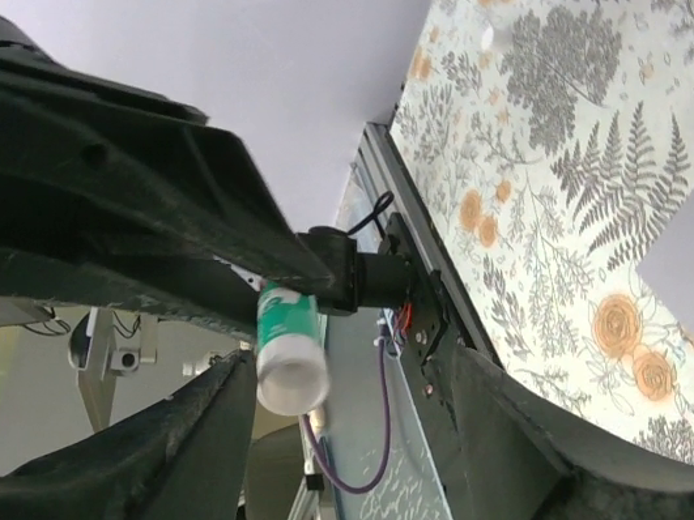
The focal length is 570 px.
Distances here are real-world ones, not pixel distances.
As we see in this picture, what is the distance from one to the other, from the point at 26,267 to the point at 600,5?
39.4 cm

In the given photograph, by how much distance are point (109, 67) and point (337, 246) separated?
0.40 m

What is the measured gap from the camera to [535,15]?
18.50 inches

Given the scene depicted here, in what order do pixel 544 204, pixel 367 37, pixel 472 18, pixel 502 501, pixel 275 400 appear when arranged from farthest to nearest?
pixel 367 37, pixel 472 18, pixel 544 204, pixel 275 400, pixel 502 501

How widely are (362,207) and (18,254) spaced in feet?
2.23

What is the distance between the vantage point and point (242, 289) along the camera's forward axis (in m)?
0.21

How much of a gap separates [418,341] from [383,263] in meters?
0.10

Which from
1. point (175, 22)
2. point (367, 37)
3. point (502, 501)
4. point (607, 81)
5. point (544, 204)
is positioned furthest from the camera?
point (367, 37)

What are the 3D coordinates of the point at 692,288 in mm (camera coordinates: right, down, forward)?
(188, 15, 302)

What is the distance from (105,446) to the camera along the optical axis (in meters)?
0.08

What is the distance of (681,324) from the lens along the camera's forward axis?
12.10 inches

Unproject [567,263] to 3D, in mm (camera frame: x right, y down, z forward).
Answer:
(159, 3, 403)

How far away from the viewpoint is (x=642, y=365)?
1.081 ft

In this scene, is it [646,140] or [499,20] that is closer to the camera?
[646,140]

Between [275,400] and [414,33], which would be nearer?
[275,400]

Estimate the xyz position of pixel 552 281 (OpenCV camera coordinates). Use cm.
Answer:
(15.3, 1.6, 41.8)

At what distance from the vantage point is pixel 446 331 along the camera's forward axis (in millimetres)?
558

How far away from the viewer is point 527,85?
0.47 m

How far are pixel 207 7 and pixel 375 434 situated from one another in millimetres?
576

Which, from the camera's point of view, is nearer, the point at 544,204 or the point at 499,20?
the point at 544,204

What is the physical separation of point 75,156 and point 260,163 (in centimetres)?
71.1

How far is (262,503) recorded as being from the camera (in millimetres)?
1383

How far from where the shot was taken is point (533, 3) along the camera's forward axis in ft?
1.55
